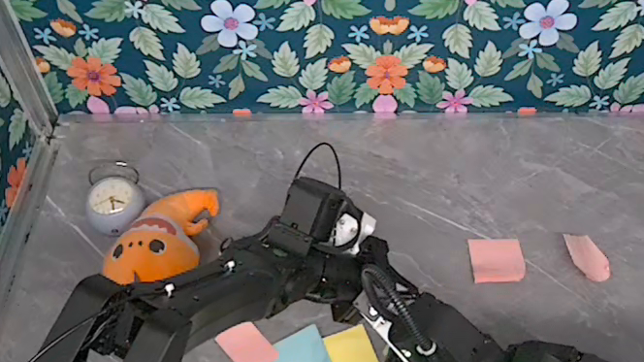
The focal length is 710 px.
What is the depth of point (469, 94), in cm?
123.2
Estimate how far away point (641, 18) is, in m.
1.115
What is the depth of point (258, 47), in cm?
116.0
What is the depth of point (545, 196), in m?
1.131
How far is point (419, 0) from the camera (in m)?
1.090
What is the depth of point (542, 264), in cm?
104.3
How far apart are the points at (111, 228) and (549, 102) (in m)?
0.761
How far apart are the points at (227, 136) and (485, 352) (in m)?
0.702
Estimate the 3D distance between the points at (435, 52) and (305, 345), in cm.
52.4
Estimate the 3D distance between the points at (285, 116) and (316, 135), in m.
0.082
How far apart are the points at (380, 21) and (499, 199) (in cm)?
33.7
